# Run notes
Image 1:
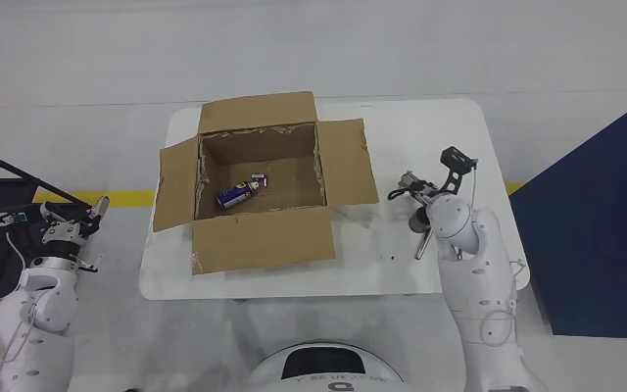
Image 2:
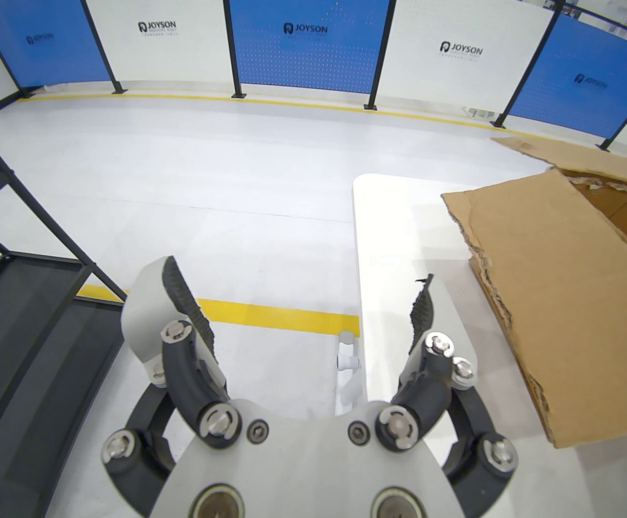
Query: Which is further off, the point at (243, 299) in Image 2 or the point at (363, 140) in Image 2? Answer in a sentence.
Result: Between the point at (243, 299) in Image 2 and the point at (363, 140) in Image 2, the one lying at greater depth is the point at (363, 140) in Image 2.
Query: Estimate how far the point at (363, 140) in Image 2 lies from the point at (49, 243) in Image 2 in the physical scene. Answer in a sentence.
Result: As the crow flies, the point at (49, 243) in Image 2 to the point at (363, 140) in Image 2 is 2.21 metres.
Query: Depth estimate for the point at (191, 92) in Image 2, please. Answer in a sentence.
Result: Seen from the camera, the point at (191, 92) in Image 2 lies at a depth of 2.41 metres.
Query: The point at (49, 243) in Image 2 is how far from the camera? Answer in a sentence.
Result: The depth of the point at (49, 243) in Image 2 is 1.14 metres.
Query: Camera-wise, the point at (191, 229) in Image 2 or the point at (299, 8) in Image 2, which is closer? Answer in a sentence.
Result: In the depth comparison of the point at (191, 229) in Image 2 and the point at (299, 8) in Image 2, the closer one is the point at (191, 229) in Image 2.
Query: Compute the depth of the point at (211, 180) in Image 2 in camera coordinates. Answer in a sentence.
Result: Seen from the camera, the point at (211, 180) in Image 2 lies at a depth of 1.53 metres.
